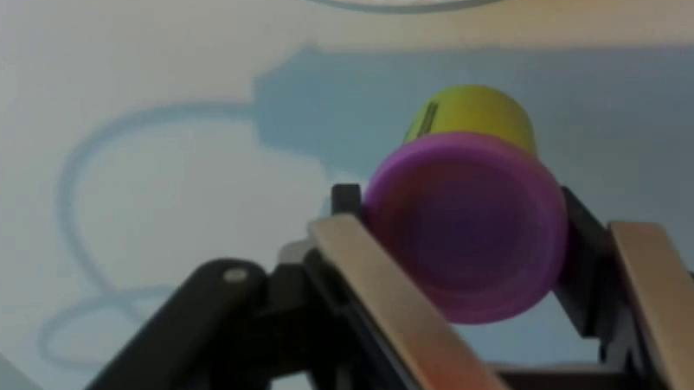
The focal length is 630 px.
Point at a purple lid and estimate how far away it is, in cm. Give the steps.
Position in the image: (466, 220)
Opposite edges: (408, 143), (542, 296)
Size in pixels = √((542 - 408)² + (296 - 143)²) = 203 px
Physical size ≈ 4.7 cm
Distance = focal length · physical size / size in pixels = 630 · 4.7 / 203 = 14.6 cm
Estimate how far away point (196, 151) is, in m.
0.26
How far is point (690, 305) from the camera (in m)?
0.10
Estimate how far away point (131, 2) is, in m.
0.23
